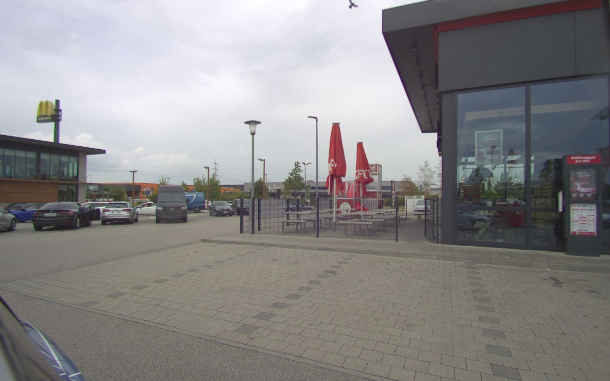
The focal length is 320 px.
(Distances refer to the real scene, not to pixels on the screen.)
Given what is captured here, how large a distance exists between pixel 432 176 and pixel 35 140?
209 ft

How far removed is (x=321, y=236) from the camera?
10.4 meters

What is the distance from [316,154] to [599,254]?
12.7 meters

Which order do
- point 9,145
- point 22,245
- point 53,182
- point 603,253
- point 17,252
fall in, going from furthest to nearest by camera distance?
point 53,182, point 9,145, point 22,245, point 17,252, point 603,253

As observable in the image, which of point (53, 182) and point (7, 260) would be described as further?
point (53, 182)

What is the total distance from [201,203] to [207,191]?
4180mm

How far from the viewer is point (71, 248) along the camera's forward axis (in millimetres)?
9301

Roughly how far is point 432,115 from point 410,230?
9.08 metres

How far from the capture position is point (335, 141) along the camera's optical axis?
1251 cm

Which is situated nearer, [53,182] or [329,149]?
[329,149]

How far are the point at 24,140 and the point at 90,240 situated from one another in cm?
4142

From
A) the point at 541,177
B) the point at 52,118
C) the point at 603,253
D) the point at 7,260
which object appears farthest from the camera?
the point at 52,118

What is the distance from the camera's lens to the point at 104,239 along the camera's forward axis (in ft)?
38.5

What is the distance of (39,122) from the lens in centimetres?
6148

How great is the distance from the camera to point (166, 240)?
1048cm

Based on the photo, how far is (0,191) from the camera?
40181 mm

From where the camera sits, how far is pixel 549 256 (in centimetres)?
684

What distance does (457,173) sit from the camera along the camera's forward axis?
8.50 metres

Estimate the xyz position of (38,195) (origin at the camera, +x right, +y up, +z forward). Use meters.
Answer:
(-36.25, -0.86, 43.84)

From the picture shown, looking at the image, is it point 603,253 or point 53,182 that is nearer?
point 603,253

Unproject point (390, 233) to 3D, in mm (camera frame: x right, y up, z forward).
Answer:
(3133, -1504, 11030)

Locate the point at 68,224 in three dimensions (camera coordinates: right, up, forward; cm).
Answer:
(-1176, -173, 1611)

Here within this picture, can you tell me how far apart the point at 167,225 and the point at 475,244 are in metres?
17.0
